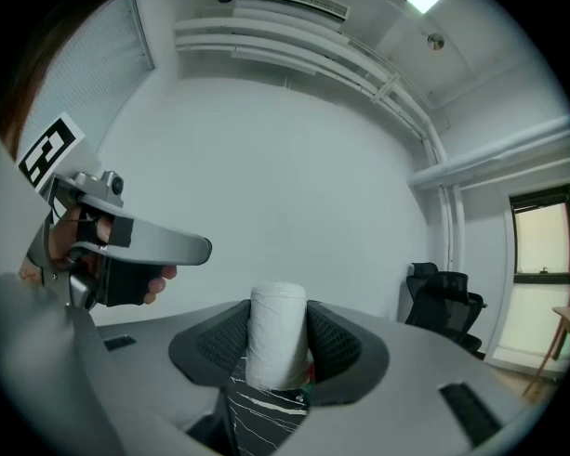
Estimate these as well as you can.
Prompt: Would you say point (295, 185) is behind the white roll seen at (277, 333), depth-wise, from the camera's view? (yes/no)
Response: Yes

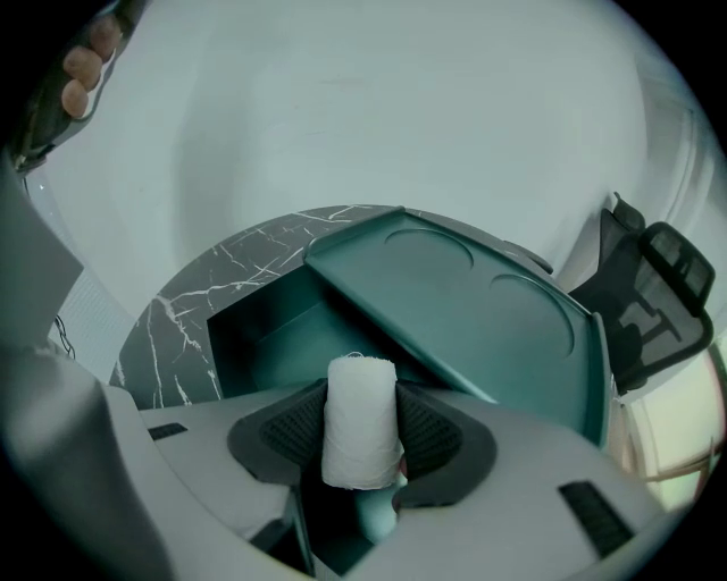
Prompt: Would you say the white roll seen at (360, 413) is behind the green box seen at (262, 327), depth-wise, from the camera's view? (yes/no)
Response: No

